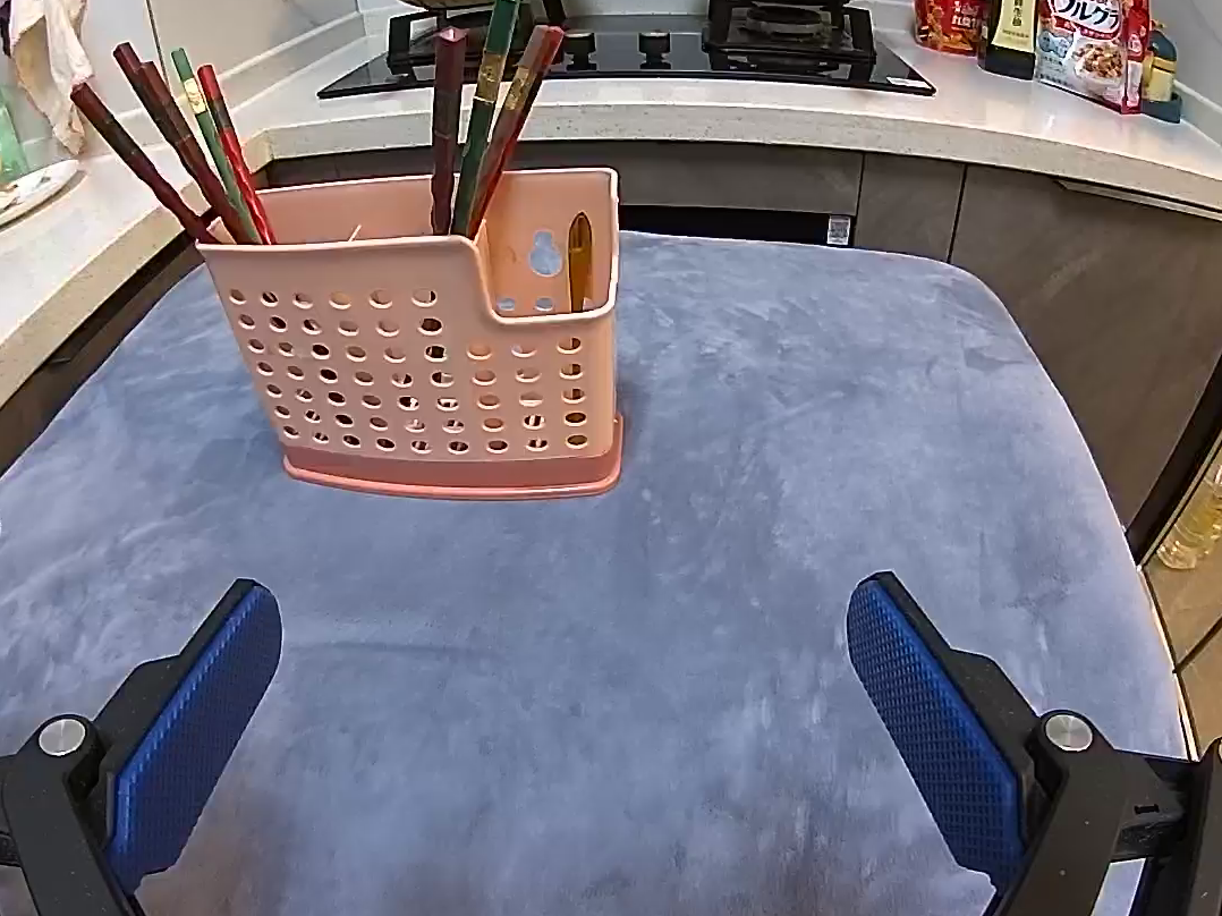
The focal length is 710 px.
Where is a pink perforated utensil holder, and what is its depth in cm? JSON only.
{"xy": [412, 358], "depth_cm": 30.2}
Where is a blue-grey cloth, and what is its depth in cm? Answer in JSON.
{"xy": [569, 808], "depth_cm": 22.7}
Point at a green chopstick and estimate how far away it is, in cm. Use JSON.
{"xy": [506, 5], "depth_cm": 19.0}
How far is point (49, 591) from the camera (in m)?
0.304
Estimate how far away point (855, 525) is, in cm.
31.8
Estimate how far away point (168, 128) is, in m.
0.250
